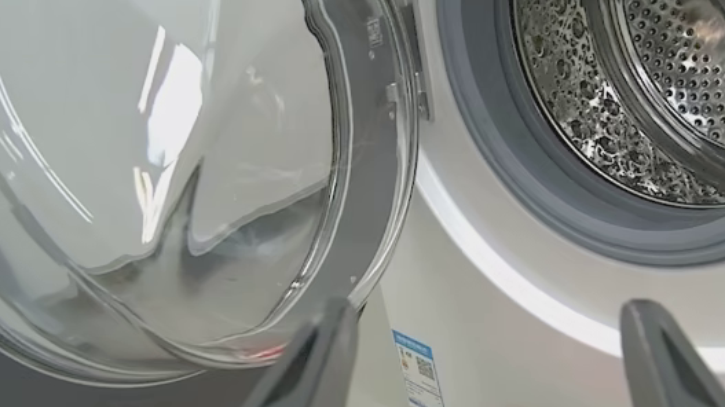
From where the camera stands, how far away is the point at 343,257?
1.339ft

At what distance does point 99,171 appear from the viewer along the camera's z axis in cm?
31.5

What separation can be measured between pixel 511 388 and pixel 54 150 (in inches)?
17.34

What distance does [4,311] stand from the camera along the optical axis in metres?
0.31

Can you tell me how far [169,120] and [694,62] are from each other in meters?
0.61

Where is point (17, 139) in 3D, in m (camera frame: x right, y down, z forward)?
(-0.137, -0.024, 0.298)

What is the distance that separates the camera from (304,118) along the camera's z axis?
39.6cm

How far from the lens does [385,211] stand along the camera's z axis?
428mm

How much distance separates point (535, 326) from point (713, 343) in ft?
0.49

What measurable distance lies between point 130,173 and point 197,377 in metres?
0.13

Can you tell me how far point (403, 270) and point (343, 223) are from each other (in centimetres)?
27.4

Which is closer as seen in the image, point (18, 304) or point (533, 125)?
point (18, 304)

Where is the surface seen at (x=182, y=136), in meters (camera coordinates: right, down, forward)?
(-0.084, -0.030, 0.341)

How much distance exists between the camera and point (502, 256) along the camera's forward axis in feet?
1.90

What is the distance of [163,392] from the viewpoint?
0.38 m

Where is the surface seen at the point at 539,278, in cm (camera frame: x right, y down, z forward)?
(14.6, 6.0, 55.1)

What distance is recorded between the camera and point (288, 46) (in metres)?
0.39

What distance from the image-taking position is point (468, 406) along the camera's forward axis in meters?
0.67

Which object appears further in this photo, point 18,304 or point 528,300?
point 528,300

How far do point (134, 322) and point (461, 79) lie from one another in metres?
0.33
